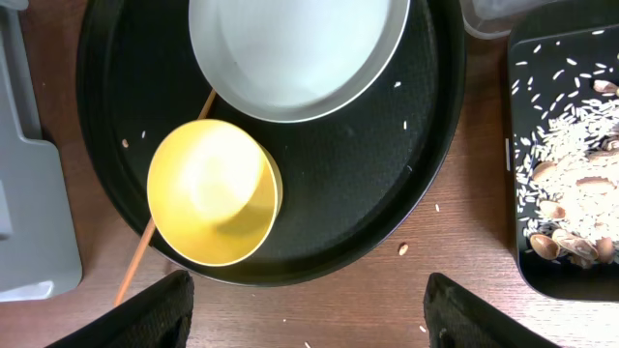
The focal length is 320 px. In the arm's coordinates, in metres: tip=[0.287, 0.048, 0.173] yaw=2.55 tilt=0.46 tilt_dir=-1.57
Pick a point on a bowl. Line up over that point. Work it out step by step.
Bowl: at (214, 185)
Spot straight below the gripper: (364, 204)
Gap right in the picture ≈ -0.142 m
Gap up in the picture ≈ 0.012 m
Picture right, in the arm's axes = (cos(yaw), sin(yaw)) = (cos(2.55), sin(2.55)) = (-0.830, 0.558)
Picture up, in the arm's axes = (-sin(yaw), cos(yaw)) = (-0.558, -0.830)
Move = gap right × picture right + gap up × picture up = -0.142 × (-0.830, 0.558) + 0.012 × (-0.558, -0.830) = (0.111, -0.089) m
Target = tip + move = (0.287, 0.048) + (0.111, -0.089) = (0.398, -0.041) m
Length of the move = √(0.111² + (-0.089)²) = 0.142 m
Lined up to begin with (within 0.02 m)? 0.142 ≥ 0.02, so no
